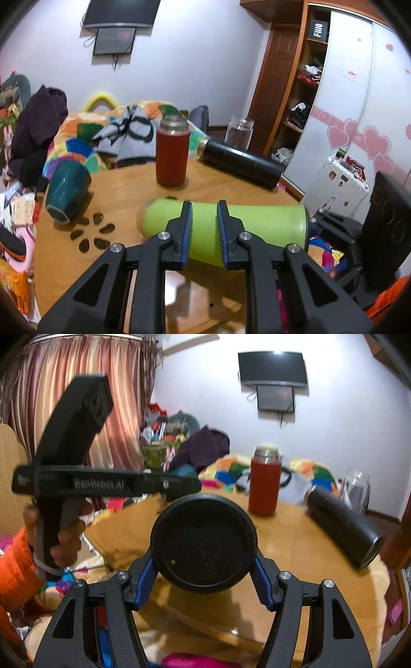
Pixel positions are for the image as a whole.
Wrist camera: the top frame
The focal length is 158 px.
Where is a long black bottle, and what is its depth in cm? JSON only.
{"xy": [241, 164], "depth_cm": 35.1}
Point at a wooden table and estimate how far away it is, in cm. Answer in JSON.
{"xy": [123, 195], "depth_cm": 25.3}
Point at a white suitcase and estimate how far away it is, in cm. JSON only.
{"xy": [336, 185], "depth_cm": 69.3}
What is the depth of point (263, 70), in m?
2.077
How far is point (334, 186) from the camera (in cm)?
70.4
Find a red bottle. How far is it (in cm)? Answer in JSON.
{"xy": [170, 159], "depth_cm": 26.8}
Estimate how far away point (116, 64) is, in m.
1.158
